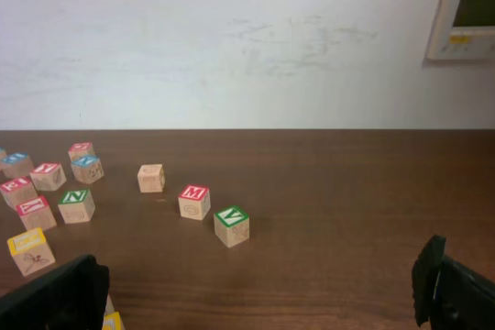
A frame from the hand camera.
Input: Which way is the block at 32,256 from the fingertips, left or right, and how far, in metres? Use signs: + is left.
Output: +0.219
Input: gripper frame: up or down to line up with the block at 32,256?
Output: down
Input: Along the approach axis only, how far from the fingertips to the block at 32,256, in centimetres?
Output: 16.3
